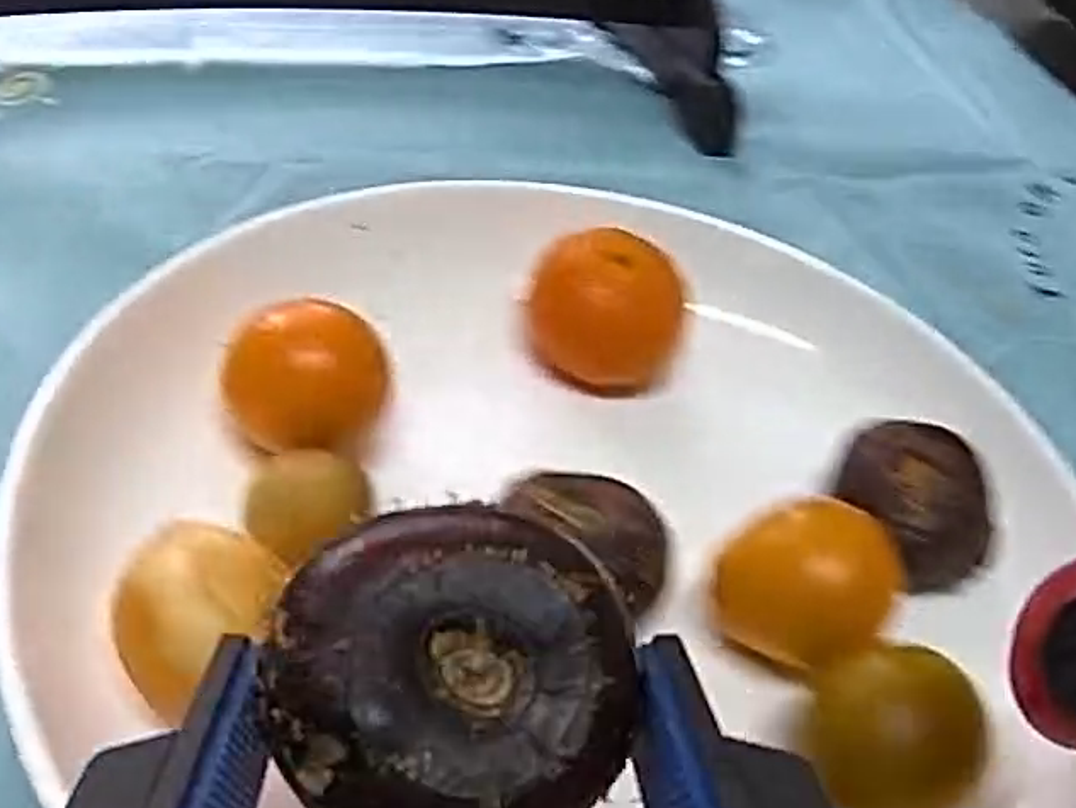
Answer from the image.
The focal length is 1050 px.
Input: Is the round orange tomato @ (x=600, y=307) less wide than 0.07 m?
Output: Yes.
Input: Along the camera's axes, how far is it from the round orange tomato @ (x=600, y=307) to the dark brown fruit @ (x=449, y=698) in each of left/right, up/down and forward/back? I need it in metres.
Output: 0.04 m left; 0.05 m down; 0.16 m back.
